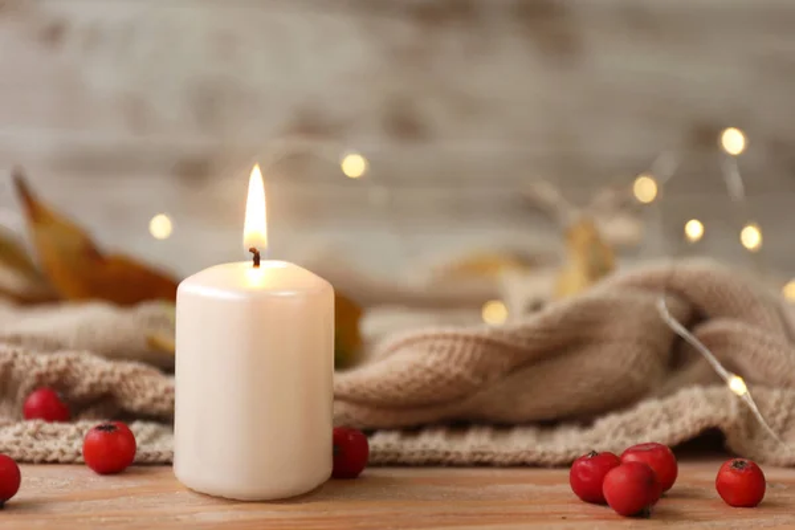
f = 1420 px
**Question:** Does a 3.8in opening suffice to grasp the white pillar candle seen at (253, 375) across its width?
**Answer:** Yes

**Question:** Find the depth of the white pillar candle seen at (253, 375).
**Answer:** The camera is 16.7in from the white pillar candle seen at (253, 375).

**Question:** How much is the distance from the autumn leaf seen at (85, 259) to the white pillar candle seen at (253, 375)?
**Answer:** Approximately 10.4in.

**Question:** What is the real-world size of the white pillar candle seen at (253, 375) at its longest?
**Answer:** Best guess, 3.9in.

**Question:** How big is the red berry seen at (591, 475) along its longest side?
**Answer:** Around 0.6in, longest side.

